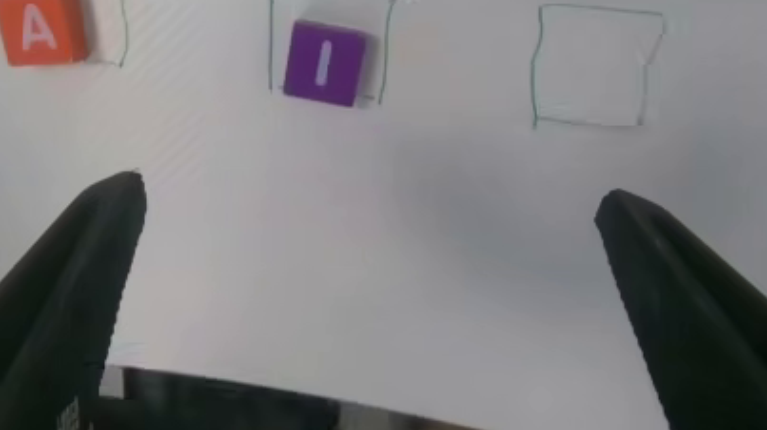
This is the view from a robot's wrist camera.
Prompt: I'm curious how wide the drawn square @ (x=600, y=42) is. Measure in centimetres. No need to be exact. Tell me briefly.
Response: Measured across, the drawn square @ (x=600, y=42) comes to 5cm.

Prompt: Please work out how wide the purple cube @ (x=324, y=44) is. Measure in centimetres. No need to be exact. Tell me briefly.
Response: The purple cube @ (x=324, y=44) measures 3cm across.

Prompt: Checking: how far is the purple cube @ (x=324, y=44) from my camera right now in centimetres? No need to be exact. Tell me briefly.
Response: From the viewpoint of this photo, the purple cube @ (x=324, y=44) is 25cm away.

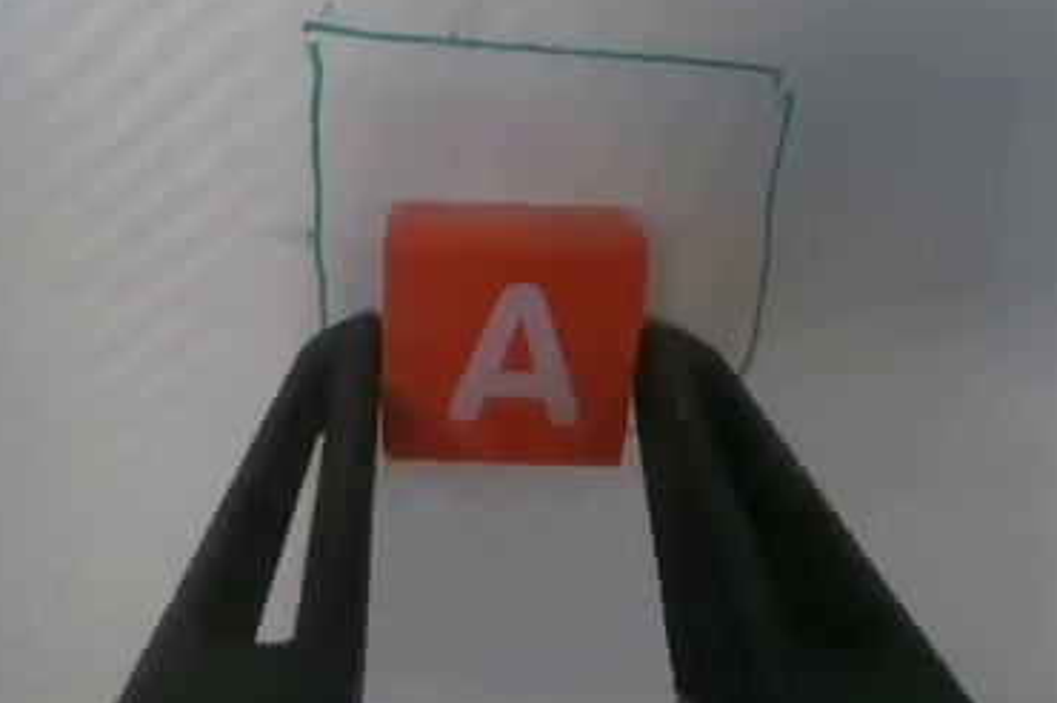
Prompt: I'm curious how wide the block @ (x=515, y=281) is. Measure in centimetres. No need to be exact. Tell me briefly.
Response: Measured across, the block @ (x=515, y=281) comes to 3cm.

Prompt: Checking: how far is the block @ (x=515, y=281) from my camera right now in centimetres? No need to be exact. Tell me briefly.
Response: From the viewpoint of this photo, the block @ (x=515, y=281) is 11cm away.

